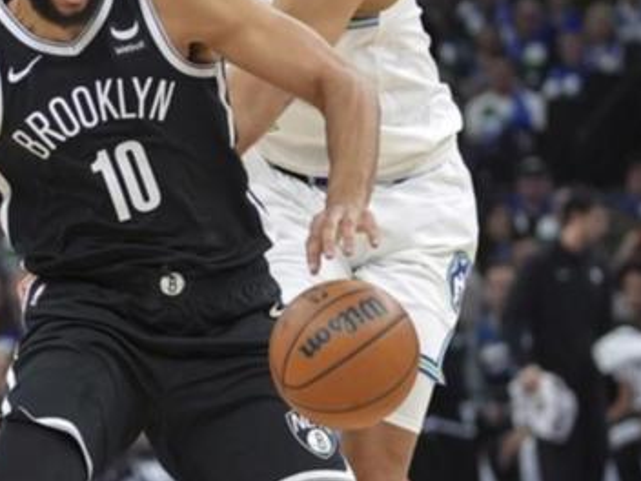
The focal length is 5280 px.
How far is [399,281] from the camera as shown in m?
11.2

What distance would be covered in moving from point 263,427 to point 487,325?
19.9 meters

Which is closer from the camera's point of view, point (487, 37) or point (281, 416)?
point (281, 416)

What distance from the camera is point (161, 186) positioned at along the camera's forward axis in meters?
9.68

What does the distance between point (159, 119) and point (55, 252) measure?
1.16 feet

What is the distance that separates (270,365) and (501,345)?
19.2m

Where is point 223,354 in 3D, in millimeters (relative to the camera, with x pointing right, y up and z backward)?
(-180, -210, -9741)

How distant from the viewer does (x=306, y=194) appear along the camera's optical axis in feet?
37.3

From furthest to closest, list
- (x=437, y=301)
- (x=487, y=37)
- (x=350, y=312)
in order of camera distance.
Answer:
(x=487, y=37), (x=437, y=301), (x=350, y=312)

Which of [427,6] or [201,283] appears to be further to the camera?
[427,6]

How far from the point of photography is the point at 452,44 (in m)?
35.9

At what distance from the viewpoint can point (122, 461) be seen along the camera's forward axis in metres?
26.8

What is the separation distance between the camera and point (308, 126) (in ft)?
36.8

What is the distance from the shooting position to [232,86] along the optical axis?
33.5 feet

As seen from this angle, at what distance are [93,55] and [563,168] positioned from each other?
23353 millimetres

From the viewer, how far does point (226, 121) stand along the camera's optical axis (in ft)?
32.3

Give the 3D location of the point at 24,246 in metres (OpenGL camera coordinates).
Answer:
(-0.56, -0.01, -9.93)

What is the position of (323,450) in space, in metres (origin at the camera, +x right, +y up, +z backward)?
(0.00, -0.38, -9.63)

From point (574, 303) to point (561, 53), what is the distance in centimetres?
691

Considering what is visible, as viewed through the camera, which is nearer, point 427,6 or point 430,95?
point 430,95

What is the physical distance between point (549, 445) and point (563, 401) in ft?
1.11

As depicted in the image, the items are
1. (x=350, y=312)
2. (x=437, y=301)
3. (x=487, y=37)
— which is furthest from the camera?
(x=487, y=37)

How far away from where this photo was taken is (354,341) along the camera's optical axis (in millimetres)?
9174
